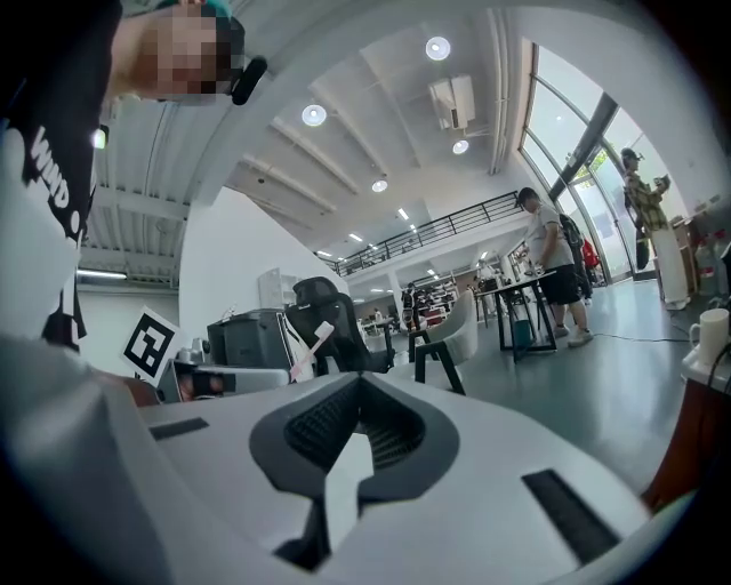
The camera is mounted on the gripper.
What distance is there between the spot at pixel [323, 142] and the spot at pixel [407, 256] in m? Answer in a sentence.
That's roughly 4.63 meters.
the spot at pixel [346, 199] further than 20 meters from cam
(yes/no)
no
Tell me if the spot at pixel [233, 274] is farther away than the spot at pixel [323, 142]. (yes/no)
no
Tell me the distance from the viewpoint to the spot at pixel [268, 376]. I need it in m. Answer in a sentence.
It's about 0.16 meters away.
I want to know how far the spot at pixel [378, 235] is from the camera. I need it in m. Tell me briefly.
Close to 7.01 meters.
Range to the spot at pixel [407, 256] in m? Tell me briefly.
5.74 meters, roughly.
